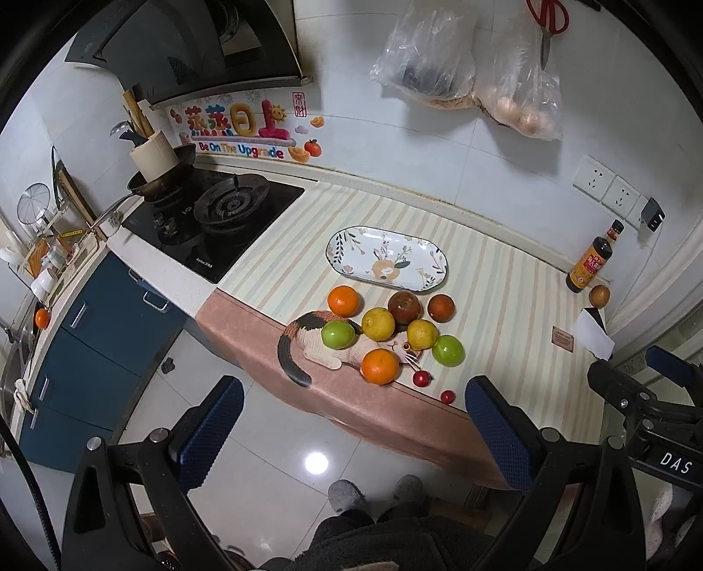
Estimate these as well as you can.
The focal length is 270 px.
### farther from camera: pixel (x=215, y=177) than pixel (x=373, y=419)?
Yes.

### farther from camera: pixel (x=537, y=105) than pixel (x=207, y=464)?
Yes.

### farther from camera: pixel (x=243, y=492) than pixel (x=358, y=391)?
Yes.

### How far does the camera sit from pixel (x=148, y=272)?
64.2 centimetres.

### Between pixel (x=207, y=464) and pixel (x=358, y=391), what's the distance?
41.3 centimetres.

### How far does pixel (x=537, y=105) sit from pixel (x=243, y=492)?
161.4 centimetres.

